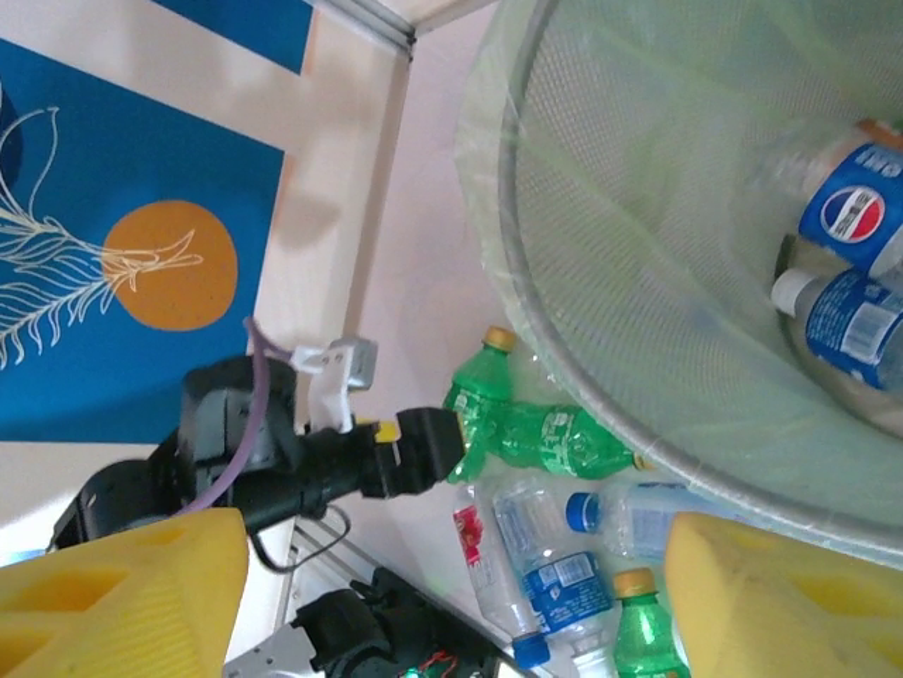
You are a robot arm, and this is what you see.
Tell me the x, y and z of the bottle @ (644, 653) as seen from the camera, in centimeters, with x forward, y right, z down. [38.0, 13.5, 21.7]
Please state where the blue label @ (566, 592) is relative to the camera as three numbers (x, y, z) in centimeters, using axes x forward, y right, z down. [42.5, 9.1, 19.5]
